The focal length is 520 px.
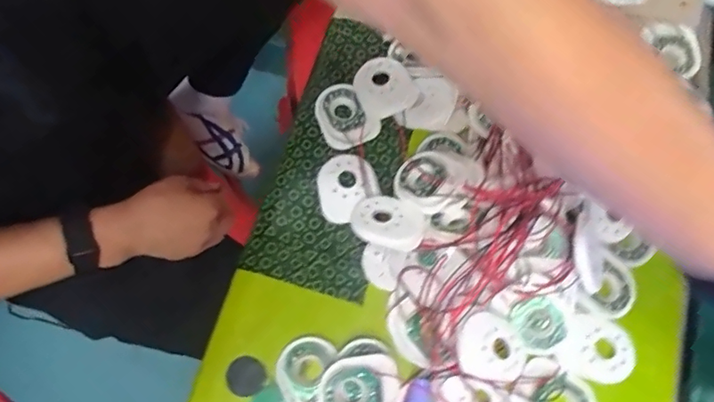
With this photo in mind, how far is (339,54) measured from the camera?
479 millimetres

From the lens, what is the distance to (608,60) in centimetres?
21.6

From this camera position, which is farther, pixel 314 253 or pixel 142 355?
pixel 142 355

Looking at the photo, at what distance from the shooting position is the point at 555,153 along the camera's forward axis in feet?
0.866

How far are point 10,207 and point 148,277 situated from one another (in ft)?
0.639

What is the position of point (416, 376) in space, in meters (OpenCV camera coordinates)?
(0.042, 0.126, 0.375)

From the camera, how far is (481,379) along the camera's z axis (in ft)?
1.194

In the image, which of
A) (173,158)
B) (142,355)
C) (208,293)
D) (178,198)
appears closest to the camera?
(178,198)

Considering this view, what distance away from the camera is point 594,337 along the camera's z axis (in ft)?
1.274

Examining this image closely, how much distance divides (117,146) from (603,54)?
24.95 inches

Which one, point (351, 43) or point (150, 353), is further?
point (150, 353)

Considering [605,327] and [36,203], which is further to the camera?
[36,203]

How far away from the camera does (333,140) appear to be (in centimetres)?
44.4

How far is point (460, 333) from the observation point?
1.183 ft

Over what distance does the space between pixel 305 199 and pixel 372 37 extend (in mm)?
169

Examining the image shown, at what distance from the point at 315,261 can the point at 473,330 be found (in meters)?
0.131

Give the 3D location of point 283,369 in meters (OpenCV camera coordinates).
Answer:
(-0.054, 0.124, 0.384)

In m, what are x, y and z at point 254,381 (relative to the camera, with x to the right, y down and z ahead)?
(-0.076, 0.133, 0.385)

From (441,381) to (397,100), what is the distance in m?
0.229

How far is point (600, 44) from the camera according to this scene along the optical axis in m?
0.214

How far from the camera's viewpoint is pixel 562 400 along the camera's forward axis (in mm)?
379

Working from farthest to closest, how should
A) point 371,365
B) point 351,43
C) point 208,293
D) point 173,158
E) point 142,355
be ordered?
point 142,355 > point 173,158 > point 208,293 > point 351,43 > point 371,365

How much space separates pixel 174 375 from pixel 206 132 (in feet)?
1.835
